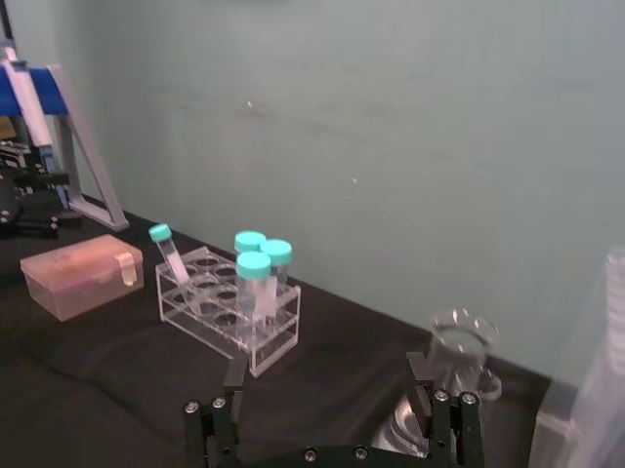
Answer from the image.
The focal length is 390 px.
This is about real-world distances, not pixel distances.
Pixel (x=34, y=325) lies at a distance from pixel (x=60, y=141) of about 40.6 centimetres.
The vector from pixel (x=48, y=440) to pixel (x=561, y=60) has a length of 81.9 centimetres.
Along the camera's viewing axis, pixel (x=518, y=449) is 34.1 centimetres out.
